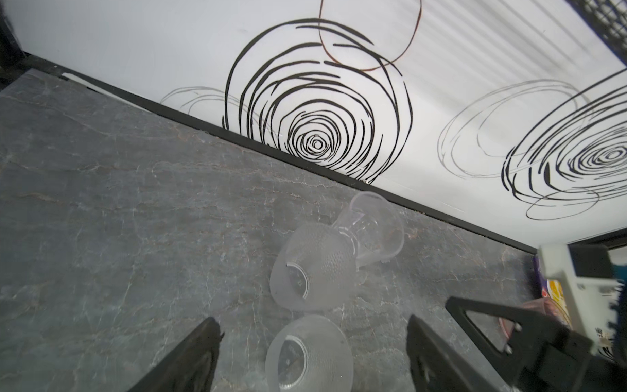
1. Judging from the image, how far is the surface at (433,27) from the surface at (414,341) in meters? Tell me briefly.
0.325 metres
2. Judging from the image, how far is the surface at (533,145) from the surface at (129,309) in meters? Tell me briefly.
0.608 metres
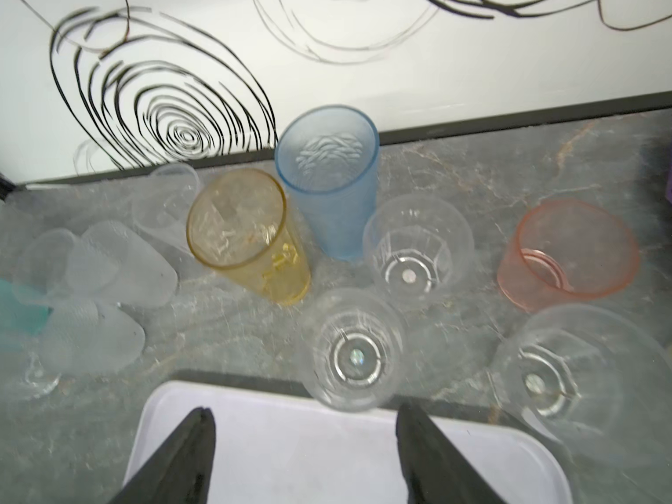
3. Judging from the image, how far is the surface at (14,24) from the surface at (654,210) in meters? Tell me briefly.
0.715 metres
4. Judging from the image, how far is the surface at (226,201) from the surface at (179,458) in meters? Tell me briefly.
0.204 metres
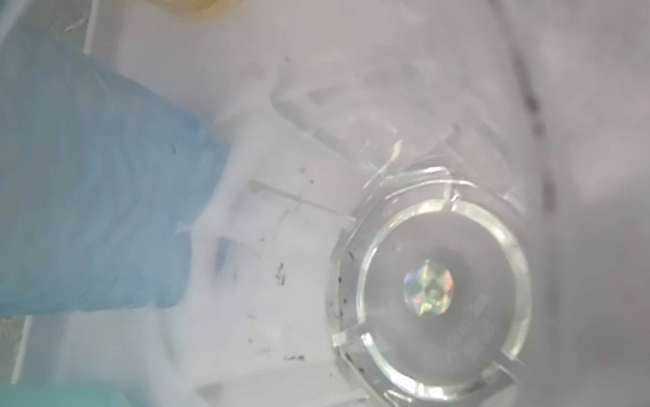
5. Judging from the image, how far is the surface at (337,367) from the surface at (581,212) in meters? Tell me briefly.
0.073 metres
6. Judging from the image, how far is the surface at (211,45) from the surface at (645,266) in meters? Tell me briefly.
0.148 metres
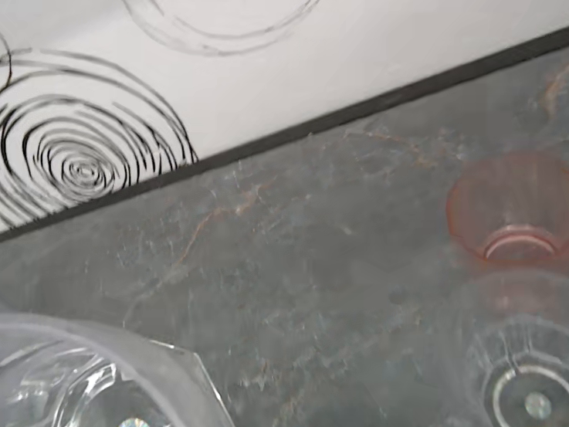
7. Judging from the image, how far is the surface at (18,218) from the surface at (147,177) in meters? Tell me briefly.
0.214 metres
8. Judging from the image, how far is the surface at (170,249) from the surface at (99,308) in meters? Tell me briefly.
0.094 metres
